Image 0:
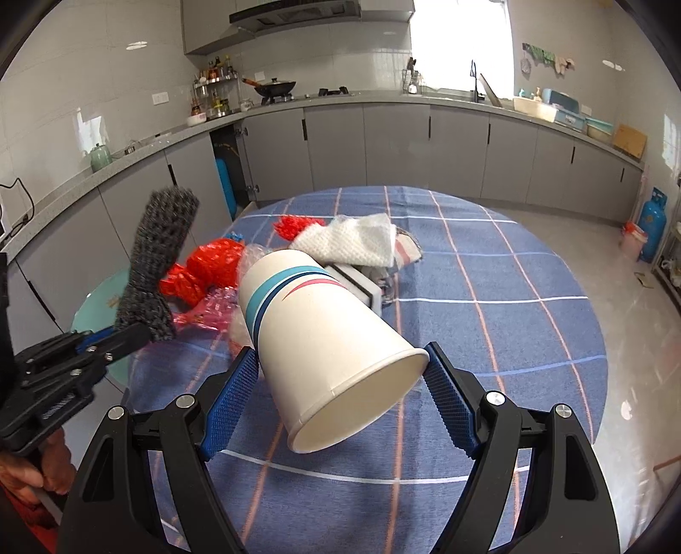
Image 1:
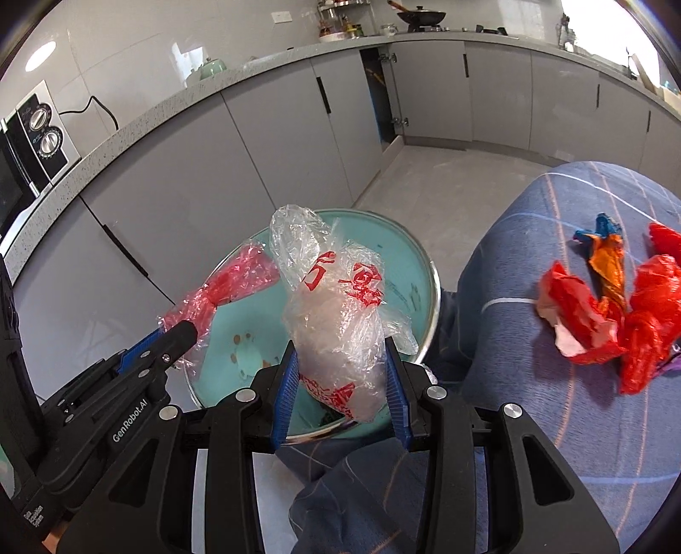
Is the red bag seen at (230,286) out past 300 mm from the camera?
No.

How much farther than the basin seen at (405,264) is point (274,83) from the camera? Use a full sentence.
The camera's distance to point (274,83) is greater than its distance to the basin seen at (405,264) by 348 mm.

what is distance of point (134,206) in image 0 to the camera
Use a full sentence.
In camera coordinates, point (134,206) in image 0 has a depth of 756 mm.

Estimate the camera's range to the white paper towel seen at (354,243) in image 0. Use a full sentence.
By my estimate, the white paper towel seen at (354,243) in image 0 is 241 mm from the camera.

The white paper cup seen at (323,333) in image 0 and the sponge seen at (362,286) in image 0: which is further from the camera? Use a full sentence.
Of the pair the white paper cup seen at (323,333) in image 0 and the sponge seen at (362,286) in image 0, the one farther out is the sponge.

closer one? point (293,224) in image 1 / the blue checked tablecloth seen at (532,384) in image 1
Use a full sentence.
Weighing point (293,224) in image 1 against the blue checked tablecloth seen at (532,384) in image 1 for camera distance, the nearer is the blue checked tablecloth seen at (532,384) in image 1.

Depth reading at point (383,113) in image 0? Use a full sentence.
Along the camera's viewing axis, point (383,113) in image 0 is 1404 mm out.

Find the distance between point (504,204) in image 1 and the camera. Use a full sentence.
The camera sees point (504,204) in image 1 at a depth of 1041 mm.

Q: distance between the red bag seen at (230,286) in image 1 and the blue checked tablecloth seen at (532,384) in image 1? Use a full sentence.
Taking depth into account, the red bag seen at (230,286) in image 1 and the blue checked tablecloth seen at (532,384) in image 1 are 195 mm apart.

